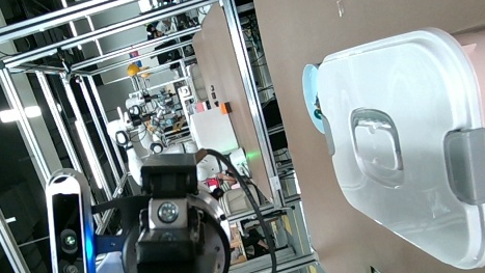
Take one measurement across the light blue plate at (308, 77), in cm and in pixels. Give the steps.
Actual size: about 17.0 cm
Edges: (308, 64), (315, 125)
Size in pixels = sqrt((315 - 308)^2 + (125 - 64)^2) = 61 px
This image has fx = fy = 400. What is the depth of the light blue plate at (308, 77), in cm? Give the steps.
Distance = focal length * actual size / size in pixels = 400 * 17.0 / 61 = 111.5 cm
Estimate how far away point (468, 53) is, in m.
0.330
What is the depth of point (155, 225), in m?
0.162
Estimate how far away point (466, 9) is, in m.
0.485
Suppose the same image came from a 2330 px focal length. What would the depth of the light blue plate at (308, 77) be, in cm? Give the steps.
Distance = focal length * actual size / size in pixels = 2330 * 17.0 / 61 = 649.3 cm
